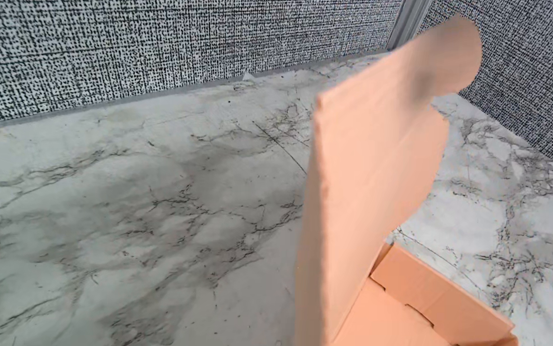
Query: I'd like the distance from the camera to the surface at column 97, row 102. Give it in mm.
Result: ~373 mm
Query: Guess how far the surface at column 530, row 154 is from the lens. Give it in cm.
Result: ~45.7 cm
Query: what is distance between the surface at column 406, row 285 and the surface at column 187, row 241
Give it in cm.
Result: ~17.2 cm
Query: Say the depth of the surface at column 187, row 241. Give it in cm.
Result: ~24.7 cm
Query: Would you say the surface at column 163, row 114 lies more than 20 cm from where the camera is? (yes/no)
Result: yes
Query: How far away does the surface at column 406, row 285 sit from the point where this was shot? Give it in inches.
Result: ~8.9 in
